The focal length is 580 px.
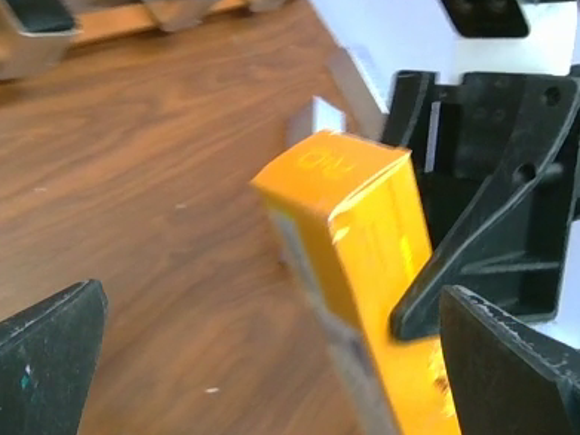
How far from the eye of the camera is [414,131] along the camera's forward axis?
0.892 feet

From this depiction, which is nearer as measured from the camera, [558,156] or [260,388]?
[558,156]

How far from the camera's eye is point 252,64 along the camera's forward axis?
58.8cm

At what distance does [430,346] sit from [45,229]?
10.00 inches

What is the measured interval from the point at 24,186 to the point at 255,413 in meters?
0.219

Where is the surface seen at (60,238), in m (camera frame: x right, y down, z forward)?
(-0.147, 0.013, 0.371)

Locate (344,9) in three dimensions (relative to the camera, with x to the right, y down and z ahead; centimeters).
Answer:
(7.4, -28.0, 77.0)

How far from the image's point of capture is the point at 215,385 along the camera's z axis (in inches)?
15.75

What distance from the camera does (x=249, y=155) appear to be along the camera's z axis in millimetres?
525

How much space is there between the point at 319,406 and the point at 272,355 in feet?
0.184

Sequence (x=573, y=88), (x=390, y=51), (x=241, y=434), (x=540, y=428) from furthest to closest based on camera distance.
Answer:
1. (x=390, y=51)
2. (x=241, y=434)
3. (x=573, y=88)
4. (x=540, y=428)

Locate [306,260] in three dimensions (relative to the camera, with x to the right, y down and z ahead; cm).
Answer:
(0.6, 1.6, 21.7)

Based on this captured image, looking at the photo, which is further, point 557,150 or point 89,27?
point 89,27

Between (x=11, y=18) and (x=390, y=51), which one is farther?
(x=390, y=51)

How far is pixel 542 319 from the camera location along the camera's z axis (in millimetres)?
240

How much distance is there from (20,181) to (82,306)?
268 mm

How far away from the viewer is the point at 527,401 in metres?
0.092

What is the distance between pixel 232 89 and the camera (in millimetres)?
549

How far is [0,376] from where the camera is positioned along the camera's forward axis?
0.098 meters

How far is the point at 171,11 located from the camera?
1.534 feet

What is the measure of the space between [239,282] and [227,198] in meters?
0.074

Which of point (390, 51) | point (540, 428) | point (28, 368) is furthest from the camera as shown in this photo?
point (390, 51)

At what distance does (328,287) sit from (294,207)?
0.036 meters
